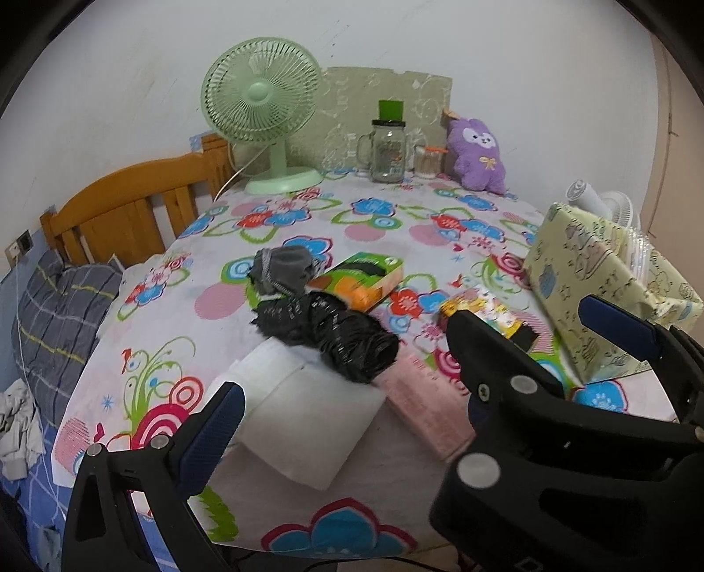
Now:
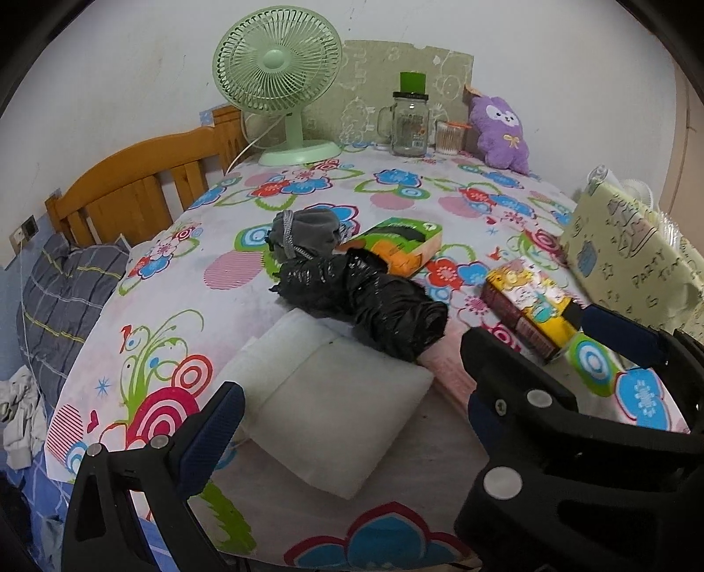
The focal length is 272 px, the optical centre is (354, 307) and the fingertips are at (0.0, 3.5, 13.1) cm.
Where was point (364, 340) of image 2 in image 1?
[329, 365]
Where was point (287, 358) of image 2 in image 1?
[267, 378]
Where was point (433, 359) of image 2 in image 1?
[385, 381]
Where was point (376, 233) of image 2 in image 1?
[343, 270]
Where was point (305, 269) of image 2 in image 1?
[278, 307]
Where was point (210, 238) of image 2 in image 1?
[199, 269]
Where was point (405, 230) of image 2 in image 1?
[367, 266]
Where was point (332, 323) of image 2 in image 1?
[302, 351]
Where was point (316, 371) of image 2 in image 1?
[292, 389]
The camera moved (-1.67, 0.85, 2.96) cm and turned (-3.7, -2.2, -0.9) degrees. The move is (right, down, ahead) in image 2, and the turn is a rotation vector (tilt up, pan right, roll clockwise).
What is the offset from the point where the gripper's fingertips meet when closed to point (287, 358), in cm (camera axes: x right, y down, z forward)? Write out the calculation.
Same point in image 1: (267, 378)
Lens distortion: too large to triangulate
Depth by eye ≈ 12.7 cm
Right of the camera = (x − centre x) × depth / focal length = (287 − 354) × 12.7 / 272 = -3.1 cm
Down from the camera = (y − centre y) × depth / focal length = (358 − 307) × 12.7 / 272 = 2.4 cm
From the fingertips = (right, down, depth) − fingertips = (-3.1, 2.4, 12.7) − (0.0, 3.5, 13.1) = (-3.1, -1.1, -0.4) cm
Would the fingertips close on that exact spot? maybe
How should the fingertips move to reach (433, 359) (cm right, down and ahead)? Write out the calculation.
Same point in image 1: (385, 381)
Lens distortion: small
With the camera's turn undone = (385, 381) rotated by (3.7, 2.2, 0.9) degrees = (394, 363)
Parallax in x = 394 − 433 = -39 px
Pixels from centre = 394 − 354 = 40 px
Depth = (focal length × move right − pixels from centre × move ahead) / parallax = (272 × (-1.67) − 40 × 2.96) / (-39) = (-454.24 − 118.4) / (-39) = -572.64 / (-39) = 14.7 cm
Right of the camera ≈ 4.4 cm
Down from the camera ≈ 2.9 cm
From the fingertips = (right, down, depth) − fingertips = (4.4, 2.9, 14.7) − (0.0, 3.5, 13.1) = (4.4, -0.6, 1.6) cm
Would the fingertips close on that exact spot? no
